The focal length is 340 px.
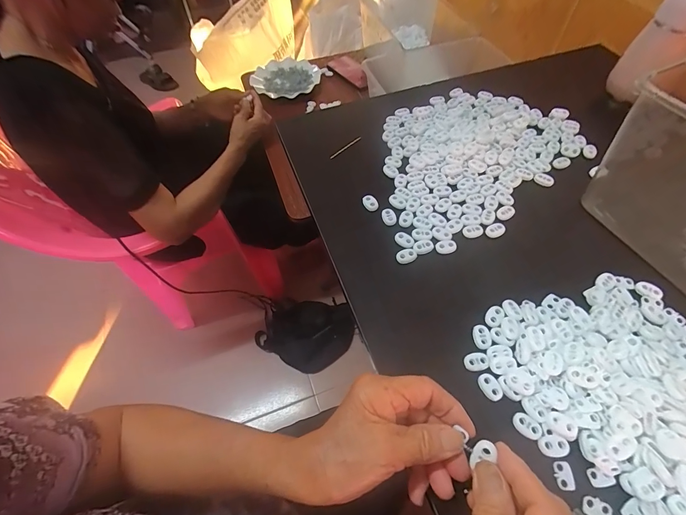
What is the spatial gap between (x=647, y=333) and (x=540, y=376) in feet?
0.37

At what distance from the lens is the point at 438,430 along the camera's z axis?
22.9 cm

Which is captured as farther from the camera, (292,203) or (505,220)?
(292,203)

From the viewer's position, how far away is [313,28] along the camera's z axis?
123.7cm

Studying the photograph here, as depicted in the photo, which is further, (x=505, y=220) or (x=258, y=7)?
(x=258, y=7)

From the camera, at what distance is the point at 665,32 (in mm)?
425

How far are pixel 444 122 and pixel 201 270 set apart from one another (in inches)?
29.57

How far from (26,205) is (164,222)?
1.084 feet

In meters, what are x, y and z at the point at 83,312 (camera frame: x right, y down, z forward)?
(-1.230, 0.260, 1.590)

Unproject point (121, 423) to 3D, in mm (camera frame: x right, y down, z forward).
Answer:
(-195, 145, 294)

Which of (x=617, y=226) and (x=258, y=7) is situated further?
(x=258, y=7)

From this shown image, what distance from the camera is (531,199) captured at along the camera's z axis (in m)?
0.41

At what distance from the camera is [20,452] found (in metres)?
0.21

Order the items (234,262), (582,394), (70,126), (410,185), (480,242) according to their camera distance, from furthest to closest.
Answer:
(234,262), (70,126), (410,185), (480,242), (582,394)

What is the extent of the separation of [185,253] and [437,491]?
823 mm

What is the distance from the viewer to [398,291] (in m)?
0.39

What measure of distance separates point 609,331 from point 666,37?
409mm

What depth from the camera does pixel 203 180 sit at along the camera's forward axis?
70.2 cm

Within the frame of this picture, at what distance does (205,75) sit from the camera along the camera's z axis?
1400mm

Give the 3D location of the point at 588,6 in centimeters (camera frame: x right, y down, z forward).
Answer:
(44.2, -45.1, 60.2)

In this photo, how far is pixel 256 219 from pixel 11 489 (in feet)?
2.66

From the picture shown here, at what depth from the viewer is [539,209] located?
400 mm

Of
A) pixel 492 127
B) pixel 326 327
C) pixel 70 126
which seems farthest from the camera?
pixel 326 327
